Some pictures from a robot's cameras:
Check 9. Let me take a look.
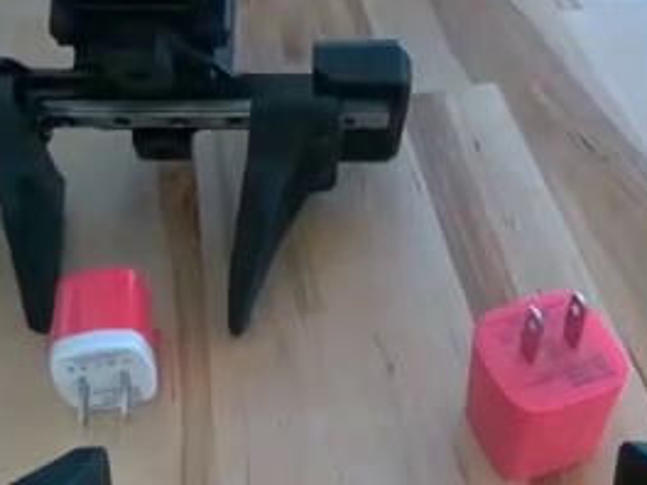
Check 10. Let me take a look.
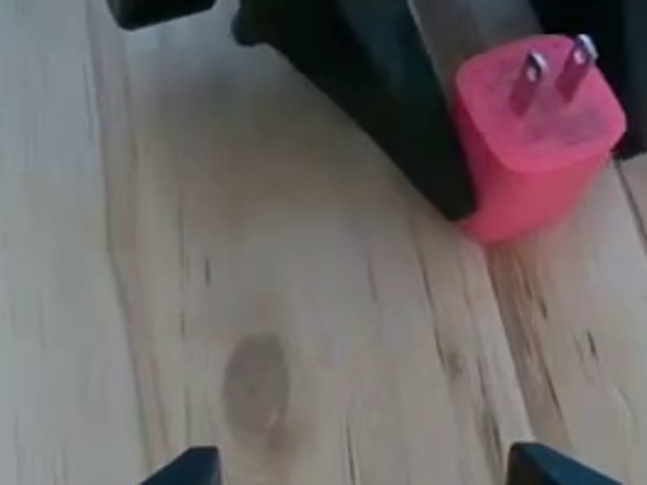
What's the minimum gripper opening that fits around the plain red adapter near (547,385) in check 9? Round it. 5 centimeters
